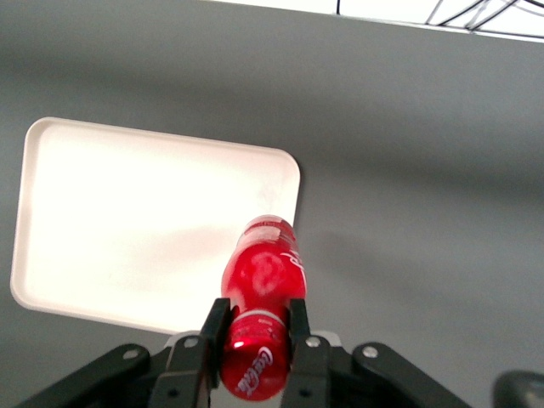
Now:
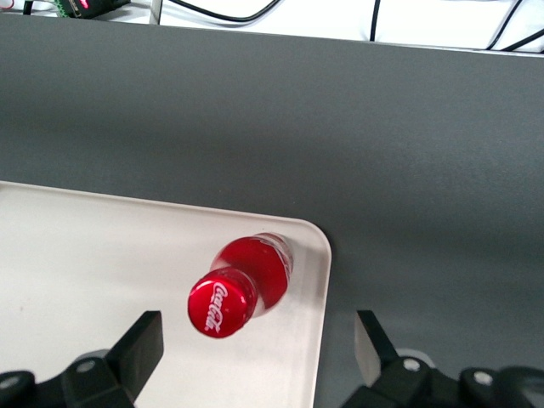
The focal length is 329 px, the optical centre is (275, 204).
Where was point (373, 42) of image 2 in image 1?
[339, 15]
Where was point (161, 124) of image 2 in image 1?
[173, 76]
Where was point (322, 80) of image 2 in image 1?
[298, 44]
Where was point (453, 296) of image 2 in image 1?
[386, 208]
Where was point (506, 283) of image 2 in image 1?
[423, 200]
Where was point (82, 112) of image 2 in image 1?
[111, 65]
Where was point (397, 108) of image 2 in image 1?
[353, 68]
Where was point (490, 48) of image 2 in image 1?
[427, 23]
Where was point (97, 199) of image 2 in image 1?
[125, 133]
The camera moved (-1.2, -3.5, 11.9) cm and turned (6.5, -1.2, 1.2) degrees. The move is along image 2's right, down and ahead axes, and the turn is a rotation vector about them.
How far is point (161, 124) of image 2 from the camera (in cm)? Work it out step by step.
Match in image 1: (173, 76)
Lens distortion: small
Without the rotation = (173, 76) rotated by (-6.5, 1.2, -1.2) degrees = (182, 120)
Disparity in x = 182 - 161 = 21 px
Pixels from centre = 182 - 275 = -93 px
Depth = (focal length × move right - pixels from centre × move ahead) / disparity = (329 × (-1.2) - (-93) × 11.9) / 21 = (-394.8 - (-1106.7)) / 21 = 711.9 / 21 = 33.9 cm
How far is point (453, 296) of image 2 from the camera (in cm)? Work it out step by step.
Match in image 1: (386, 208)
Lens distortion: small
Without the rotation = (386, 208) rotated by (-6.5, 1.2, -1.2) degrees = (395, 243)
Disparity in x = 395 - 453 = -58 px
Pixels from centre = 395 - 275 = 120 px
Depth = (focal length × move right - pixels from centre × move ahead) / disparity = (329 × (-1.2) - 120 × 11.9) / (-58) = (-394.8 - 1428) / (-58) = -1822.8 / (-58) = 31.4 cm
